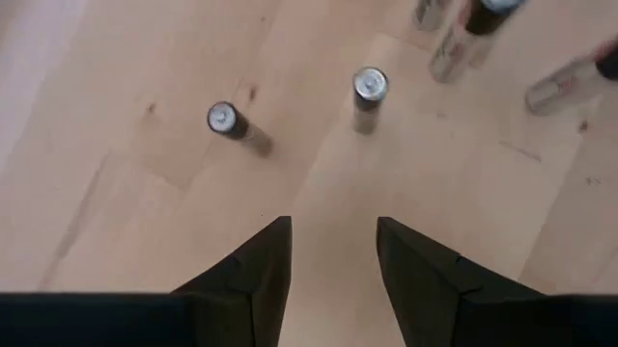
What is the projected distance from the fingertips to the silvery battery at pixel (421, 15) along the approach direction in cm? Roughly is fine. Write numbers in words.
five centimetres
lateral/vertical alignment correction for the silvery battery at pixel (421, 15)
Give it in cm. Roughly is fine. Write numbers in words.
four centimetres right; seven centimetres up
